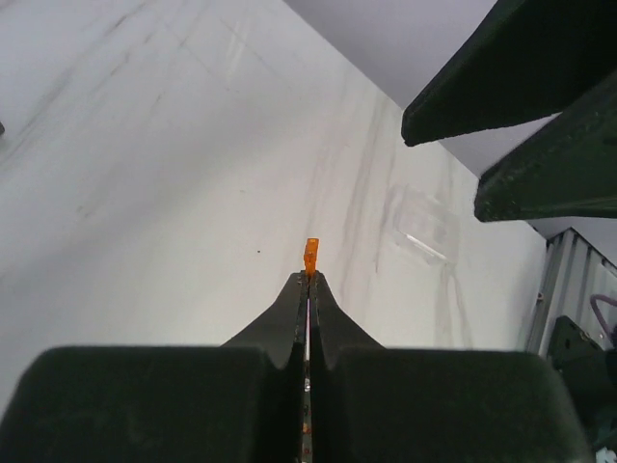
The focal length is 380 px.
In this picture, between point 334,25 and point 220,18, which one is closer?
point 220,18

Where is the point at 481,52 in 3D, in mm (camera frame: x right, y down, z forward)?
(59, -62, 128)

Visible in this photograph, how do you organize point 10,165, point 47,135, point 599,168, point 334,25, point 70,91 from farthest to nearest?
point 334,25
point 70,91
point 47,135
point 10,165
point 599,168

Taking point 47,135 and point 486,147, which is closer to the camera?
point 47,135

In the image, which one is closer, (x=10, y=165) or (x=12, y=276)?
(x=12, y=276)

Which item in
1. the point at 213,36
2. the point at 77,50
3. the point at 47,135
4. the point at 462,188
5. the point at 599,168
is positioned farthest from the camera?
the point at 462,188

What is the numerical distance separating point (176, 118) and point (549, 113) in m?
0.339

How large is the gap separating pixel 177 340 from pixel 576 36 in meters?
0.282

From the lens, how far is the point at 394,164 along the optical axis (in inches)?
20.24

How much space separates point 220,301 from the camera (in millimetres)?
307

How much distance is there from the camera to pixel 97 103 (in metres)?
0.352

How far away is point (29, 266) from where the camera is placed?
260 millimetres

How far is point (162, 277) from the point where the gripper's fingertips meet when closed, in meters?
0.185

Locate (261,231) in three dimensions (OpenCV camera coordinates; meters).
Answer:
(-0.045, -0.001, 0.361)

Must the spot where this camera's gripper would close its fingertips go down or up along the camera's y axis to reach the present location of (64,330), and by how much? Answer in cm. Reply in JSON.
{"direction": "down", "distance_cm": 4.7}

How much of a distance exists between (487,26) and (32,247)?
30.4 cm

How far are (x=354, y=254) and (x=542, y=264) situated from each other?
1.073 ft

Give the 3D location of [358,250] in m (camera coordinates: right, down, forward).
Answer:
(0.052, 0.018, 0.402)

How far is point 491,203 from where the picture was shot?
0.096 m

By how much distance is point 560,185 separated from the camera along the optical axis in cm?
9.2

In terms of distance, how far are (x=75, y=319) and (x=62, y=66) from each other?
0.820 feet

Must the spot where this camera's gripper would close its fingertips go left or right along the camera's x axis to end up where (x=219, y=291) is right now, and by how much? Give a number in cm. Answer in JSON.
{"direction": "left", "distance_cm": 6.8}

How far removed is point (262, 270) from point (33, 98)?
0.248 meters

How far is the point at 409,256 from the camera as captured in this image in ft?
1.415

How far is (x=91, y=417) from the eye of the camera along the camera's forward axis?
0.030m

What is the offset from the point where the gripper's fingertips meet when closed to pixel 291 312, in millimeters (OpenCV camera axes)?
(2, 3, -48)

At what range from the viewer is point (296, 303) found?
10.9cm
